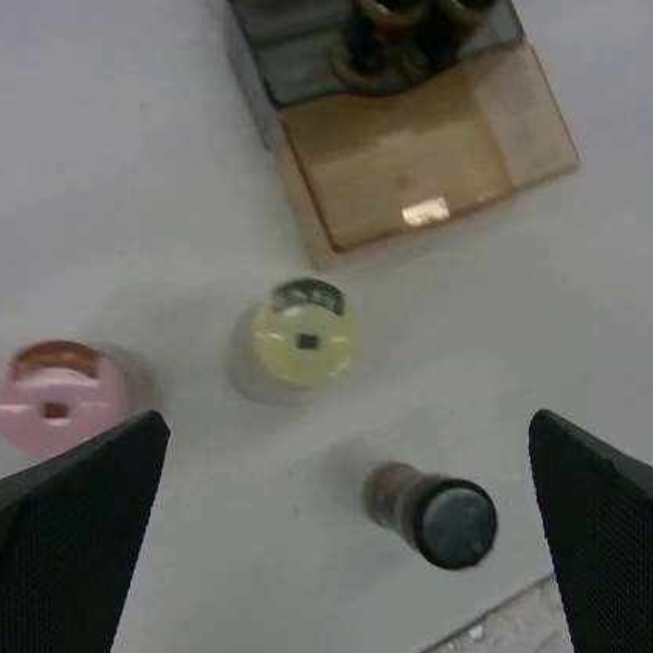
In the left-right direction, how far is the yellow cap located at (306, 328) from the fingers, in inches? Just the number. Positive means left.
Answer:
+0.8
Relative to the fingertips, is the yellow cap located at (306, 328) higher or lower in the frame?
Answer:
Higher
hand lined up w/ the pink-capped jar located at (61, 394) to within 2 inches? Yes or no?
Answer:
No
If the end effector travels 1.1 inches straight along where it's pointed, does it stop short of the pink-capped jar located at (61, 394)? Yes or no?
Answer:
Yes
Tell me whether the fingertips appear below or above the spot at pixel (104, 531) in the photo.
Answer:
Above
